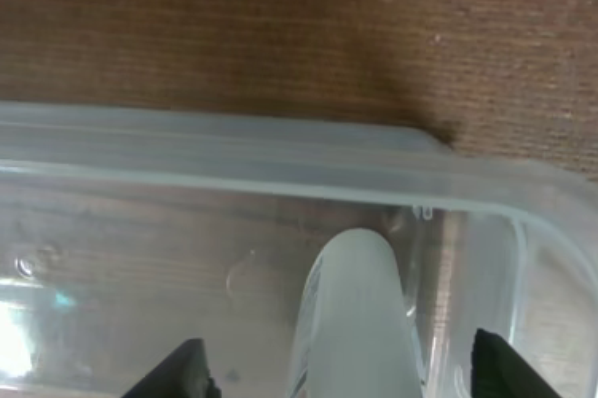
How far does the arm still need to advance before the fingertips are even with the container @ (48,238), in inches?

Approx. 3.5 in

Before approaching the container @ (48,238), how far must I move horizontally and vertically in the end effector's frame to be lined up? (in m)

Left by 0.100 m; down by 0.027 m

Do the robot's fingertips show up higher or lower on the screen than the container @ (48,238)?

Lower

